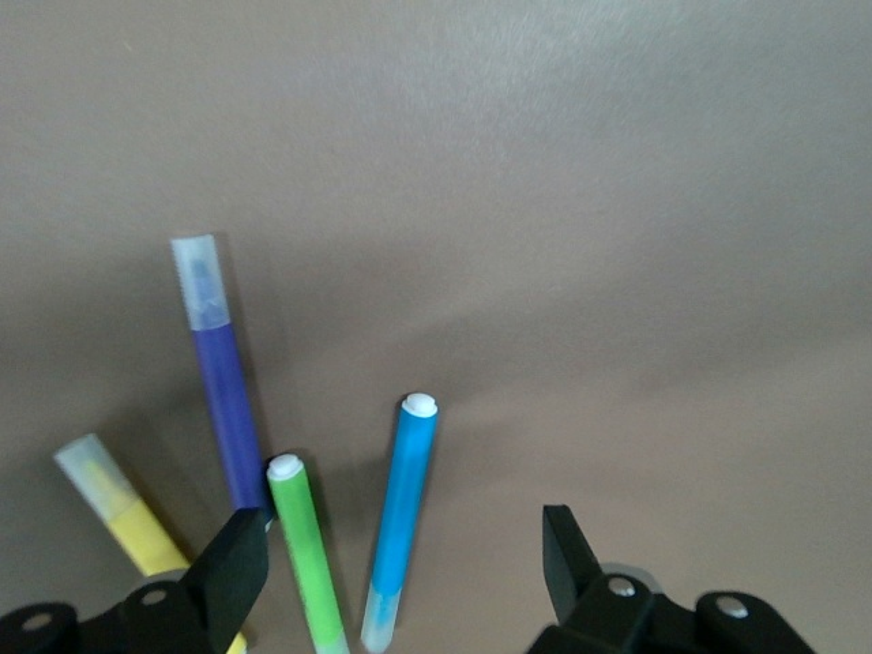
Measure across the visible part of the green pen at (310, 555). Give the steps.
Physical span ≈ 1.5 cm
Edge pixels: (290, 561), (323, 552)
Apparent span = √((323 − 290)² + (561 − 552)²) = 34 px
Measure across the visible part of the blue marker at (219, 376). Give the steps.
Physical span ≈ 1.4 cm
Edge pixels: (204, 380), (241, 372)
Apparent span = √((241 − 204)² + (380 − 372)²) = 38 px
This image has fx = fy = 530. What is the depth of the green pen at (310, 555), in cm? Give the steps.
Depth = focal length × physical span / apparent span = 530 × 1.5 / 34 = 23.4 cm
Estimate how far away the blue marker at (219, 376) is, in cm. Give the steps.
Depth = focal length × physical span / apparent span = 530 × 1.4 / 38 = 19.5 cm
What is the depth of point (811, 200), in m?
0.224
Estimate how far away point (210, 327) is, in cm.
20.4
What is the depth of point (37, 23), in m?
0.182
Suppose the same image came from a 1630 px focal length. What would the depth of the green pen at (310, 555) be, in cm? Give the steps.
Depth = focal length × physical span / apparent span = 1630 × 1.5 / 34 = 71.9 cm
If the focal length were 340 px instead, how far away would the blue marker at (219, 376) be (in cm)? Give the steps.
Depth = focal length × physical span / apparent span = 340 × 1.4 / 38 = 12.5 cm
